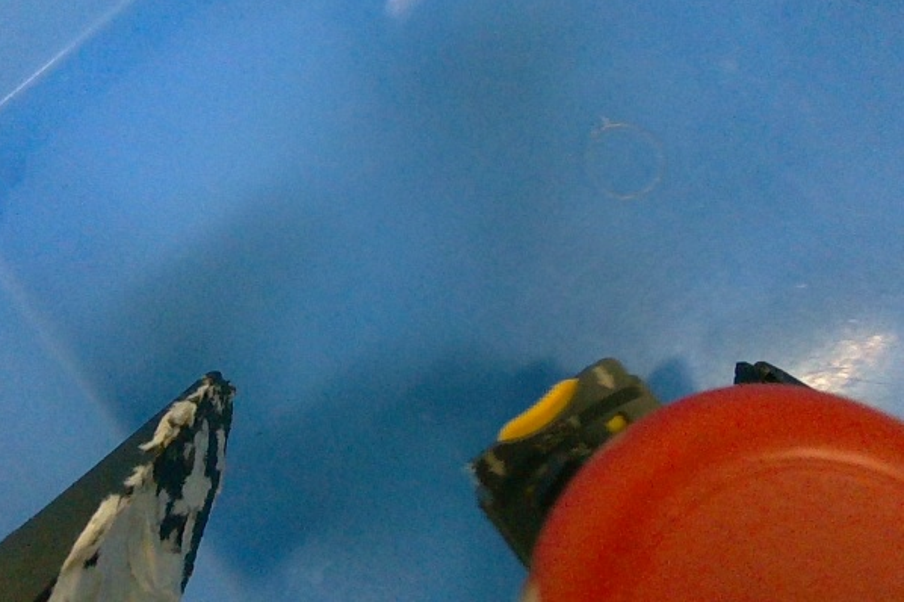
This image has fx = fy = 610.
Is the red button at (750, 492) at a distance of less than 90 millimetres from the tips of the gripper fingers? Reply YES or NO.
YES.
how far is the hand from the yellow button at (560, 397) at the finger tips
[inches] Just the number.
0.7
